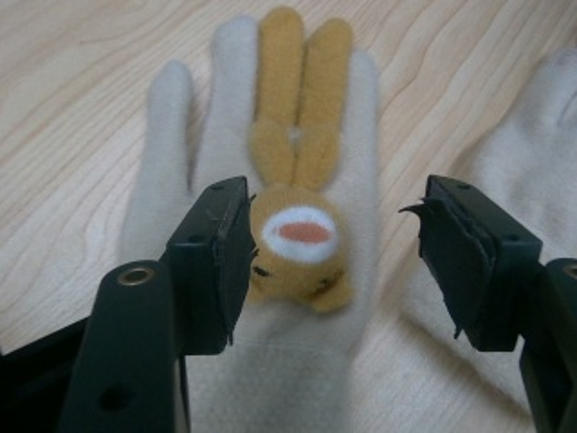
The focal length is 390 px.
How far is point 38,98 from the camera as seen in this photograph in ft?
0.571

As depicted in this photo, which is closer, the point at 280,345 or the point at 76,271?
the point at 280,345

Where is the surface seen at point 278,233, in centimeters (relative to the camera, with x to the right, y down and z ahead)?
(-0.3, 0.6, 12.7)

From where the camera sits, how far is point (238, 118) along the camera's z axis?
0.159 metres

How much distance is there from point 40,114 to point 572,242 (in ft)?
0.712

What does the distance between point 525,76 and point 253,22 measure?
0.450 feet

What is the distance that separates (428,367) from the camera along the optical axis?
14.0 centimetres

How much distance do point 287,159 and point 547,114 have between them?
11.3 cm

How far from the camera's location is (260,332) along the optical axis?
0.423 feet

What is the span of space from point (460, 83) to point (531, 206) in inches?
3.05

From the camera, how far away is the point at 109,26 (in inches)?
7.37

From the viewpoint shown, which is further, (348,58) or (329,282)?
(348,58)

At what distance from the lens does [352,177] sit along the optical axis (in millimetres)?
154

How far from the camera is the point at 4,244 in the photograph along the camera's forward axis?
0.499 ft

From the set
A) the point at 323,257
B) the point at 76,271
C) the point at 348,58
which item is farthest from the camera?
the point at 348,58

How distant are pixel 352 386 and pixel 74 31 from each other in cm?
19.7

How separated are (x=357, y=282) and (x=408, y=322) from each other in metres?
0.027

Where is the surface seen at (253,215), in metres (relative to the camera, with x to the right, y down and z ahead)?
(-0.012, 0.000, 0.135)

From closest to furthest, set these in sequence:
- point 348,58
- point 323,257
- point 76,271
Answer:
point 323,257, point 76,271, point 348,58

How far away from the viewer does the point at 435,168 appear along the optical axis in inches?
6.63

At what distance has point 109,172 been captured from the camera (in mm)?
162

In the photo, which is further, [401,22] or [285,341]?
[401,22]

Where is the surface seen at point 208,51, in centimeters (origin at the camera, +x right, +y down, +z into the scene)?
(-3.7, -7.7, 18.4)
